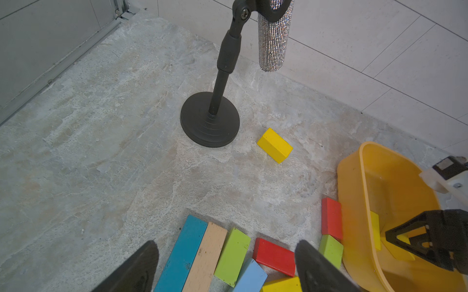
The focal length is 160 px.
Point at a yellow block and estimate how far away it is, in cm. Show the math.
Position in the image: (272, 143)
Edge pixels: (263, 135), (287, 156)
Span in the image = sqrt((287 - 263)^2 + (156 - 135)^2) = 32 px
Actual span: about 5.5 cm
Depth = focal length * actual span / span in the image = 160 * 5.5 / 32 = 27.5 cm
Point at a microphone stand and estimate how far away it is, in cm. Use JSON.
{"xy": [210, 121], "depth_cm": 28.6}
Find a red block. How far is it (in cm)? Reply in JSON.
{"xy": [272, 256], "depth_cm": 22.4}
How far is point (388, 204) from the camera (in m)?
0.332
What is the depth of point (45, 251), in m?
0.178
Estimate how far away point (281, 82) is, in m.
0.410
